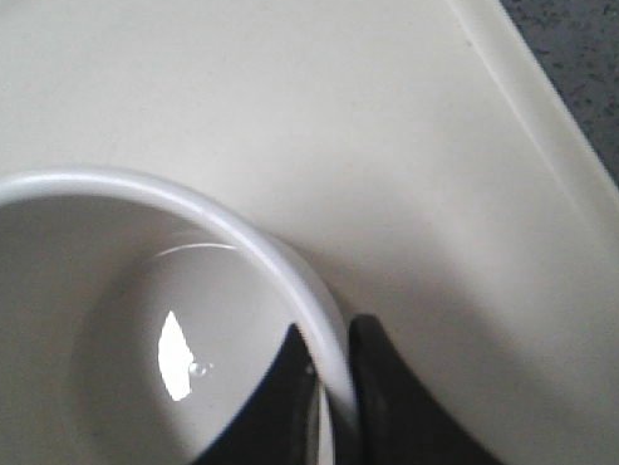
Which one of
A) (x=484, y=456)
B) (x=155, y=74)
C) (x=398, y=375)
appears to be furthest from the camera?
(x=155, y=74)

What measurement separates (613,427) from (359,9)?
142mm

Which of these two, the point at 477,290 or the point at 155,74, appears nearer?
the point at 477,290

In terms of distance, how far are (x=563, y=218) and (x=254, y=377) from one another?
0.101 metres

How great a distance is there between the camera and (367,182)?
18.8 cm

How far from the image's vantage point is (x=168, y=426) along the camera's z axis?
7.31 inches

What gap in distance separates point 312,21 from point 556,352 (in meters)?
0.124

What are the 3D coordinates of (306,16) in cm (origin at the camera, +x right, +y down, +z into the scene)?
(-0.1, -6.9, 19.6)

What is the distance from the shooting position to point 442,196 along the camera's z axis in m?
0.183

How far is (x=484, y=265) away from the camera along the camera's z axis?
18.0cm

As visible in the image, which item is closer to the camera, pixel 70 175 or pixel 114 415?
pixel 70 175

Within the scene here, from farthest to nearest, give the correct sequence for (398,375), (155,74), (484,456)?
(155,74) > (398,375) > (484,456)

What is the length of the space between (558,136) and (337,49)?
7.2 cm

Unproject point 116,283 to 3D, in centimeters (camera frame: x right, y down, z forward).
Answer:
(-5.7, 1.5, 18.5)

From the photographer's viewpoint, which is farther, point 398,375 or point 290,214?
point 290,214

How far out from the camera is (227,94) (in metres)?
0.198

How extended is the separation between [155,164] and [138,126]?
0.014 m

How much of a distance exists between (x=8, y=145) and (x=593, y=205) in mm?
185

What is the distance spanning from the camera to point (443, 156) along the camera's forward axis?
184 millimetres

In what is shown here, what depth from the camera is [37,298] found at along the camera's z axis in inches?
6.22

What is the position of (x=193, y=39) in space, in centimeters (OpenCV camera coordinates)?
(-3.8, -6.3, 20.2)

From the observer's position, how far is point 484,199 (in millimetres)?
181

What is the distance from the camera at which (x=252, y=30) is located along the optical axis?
0.198 meters
